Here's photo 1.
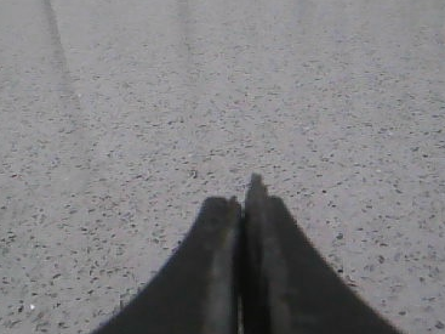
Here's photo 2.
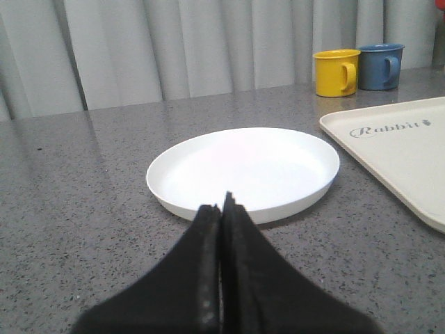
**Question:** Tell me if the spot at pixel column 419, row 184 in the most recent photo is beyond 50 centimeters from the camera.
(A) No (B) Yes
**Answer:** A

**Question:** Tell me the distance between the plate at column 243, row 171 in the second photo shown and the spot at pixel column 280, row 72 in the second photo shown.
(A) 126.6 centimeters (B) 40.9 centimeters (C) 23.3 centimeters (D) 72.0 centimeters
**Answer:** B

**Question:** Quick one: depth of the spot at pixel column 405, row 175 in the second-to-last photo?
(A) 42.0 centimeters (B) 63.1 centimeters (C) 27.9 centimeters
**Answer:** C

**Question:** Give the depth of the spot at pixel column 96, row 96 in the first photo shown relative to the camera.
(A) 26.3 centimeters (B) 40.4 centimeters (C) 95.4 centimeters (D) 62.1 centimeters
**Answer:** B

